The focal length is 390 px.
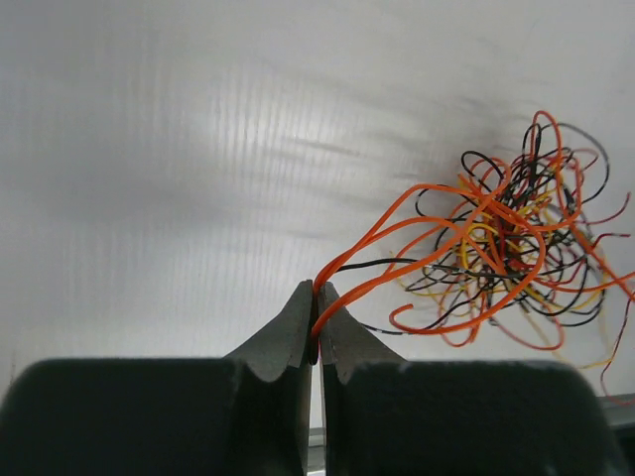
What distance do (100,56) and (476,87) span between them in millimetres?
195

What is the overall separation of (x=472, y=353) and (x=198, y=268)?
0.728 ft

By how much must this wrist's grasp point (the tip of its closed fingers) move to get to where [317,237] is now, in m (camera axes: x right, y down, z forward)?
(0.001, -0.021, 0.073)

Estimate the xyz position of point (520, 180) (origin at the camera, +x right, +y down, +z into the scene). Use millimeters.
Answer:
(125, -39, 241)

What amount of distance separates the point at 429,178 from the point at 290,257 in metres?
0.10

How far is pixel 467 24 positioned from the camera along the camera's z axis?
0.21m

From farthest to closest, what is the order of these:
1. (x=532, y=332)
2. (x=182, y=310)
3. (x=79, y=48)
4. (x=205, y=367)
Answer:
(x=532, y=332)
(x=182, y=310)
(x=79, y=48)
(x=205, y=367)

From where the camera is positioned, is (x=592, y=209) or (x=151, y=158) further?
(x=592, y=209)

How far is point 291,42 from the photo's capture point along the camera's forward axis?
183 millimetres

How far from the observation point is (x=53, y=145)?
164 millimetres

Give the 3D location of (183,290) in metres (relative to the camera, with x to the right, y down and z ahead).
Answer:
(-0.072, 0.024, 0.205)

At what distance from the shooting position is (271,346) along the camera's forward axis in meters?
0.08

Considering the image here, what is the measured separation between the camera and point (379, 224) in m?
0.22

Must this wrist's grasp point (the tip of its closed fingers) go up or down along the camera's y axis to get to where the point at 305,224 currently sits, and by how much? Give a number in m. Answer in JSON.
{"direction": "up", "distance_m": 0.028}

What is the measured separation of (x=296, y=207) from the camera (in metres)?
0.21

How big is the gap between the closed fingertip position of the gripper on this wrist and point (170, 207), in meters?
0.09

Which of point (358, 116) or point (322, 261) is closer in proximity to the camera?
point (358, 116)

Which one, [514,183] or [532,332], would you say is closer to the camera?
[514,183]

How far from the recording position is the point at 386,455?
1.14 inches

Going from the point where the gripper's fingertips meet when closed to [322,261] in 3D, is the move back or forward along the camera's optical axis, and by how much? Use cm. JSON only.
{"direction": "forward", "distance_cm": 7.9}

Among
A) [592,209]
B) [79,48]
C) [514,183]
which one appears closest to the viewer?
[79,48]

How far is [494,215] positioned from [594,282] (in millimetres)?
158

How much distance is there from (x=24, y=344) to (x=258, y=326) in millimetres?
115

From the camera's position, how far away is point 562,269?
283mm

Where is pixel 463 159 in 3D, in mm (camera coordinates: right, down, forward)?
(89, -53, 240)

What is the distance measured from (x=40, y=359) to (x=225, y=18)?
18.6 centimetres

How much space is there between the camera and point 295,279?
0.743ft
